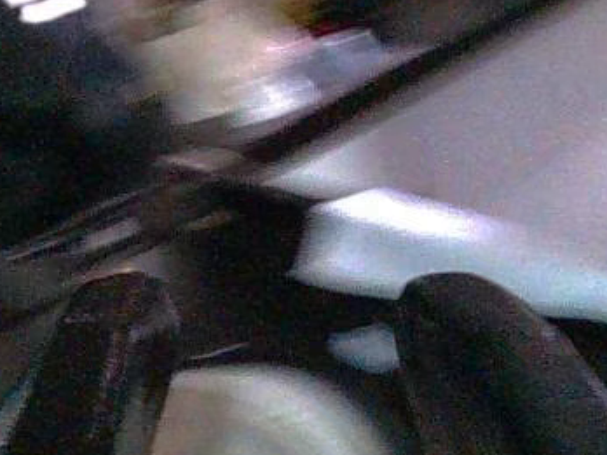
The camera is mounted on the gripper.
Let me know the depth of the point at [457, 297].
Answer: ~9.2 cm
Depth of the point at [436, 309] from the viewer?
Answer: ~9.2 cm
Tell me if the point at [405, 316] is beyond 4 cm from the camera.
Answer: Yes
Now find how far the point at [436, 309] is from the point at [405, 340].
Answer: ~1.1 cm
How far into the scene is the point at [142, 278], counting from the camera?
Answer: ~9.7 cm
